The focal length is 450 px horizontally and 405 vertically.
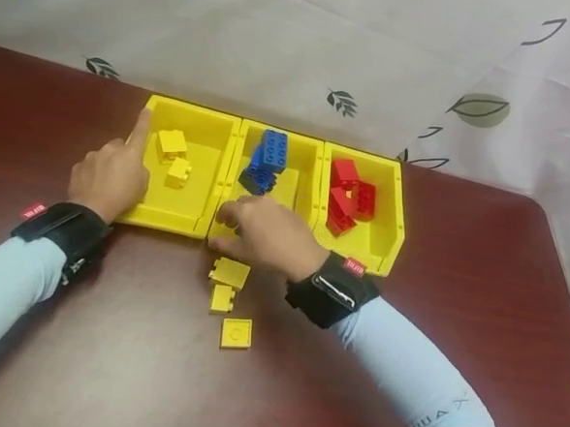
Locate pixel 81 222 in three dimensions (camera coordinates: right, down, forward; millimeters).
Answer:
(-185, 7, 438)

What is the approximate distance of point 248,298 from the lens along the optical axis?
55.8cm

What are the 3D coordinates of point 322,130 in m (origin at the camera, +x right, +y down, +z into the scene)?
(0.061, -0.149, 0.710)

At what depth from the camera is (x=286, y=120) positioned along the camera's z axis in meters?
0.702

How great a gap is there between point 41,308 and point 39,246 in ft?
0.378

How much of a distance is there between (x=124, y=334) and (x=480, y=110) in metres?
0.564

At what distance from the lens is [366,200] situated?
67.0 cm

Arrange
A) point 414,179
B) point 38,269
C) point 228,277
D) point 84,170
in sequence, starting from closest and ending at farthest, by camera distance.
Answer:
point 38,269 → point 84,170 → point 228,277 → point 414,179

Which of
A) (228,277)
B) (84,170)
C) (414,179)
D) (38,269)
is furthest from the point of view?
(414,179)

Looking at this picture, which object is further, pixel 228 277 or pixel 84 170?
pixel 228 277

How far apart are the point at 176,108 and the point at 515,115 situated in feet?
1.619

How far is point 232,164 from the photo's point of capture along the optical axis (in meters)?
0.564

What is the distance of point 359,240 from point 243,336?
225 mm

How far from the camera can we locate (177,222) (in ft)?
1.787

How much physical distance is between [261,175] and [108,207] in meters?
0.203

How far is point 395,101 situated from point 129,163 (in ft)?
1.241

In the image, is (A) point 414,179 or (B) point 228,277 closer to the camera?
(B) point 228,277

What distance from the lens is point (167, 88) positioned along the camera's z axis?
67.3 centimetres

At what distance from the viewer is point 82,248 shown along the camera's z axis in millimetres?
440

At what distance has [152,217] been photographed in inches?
20.96

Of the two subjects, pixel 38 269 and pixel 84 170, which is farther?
pixel 84 170

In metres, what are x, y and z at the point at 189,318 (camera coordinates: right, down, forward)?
(-0.103, 0.127, 0.530)

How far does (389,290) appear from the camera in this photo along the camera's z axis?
652 mm
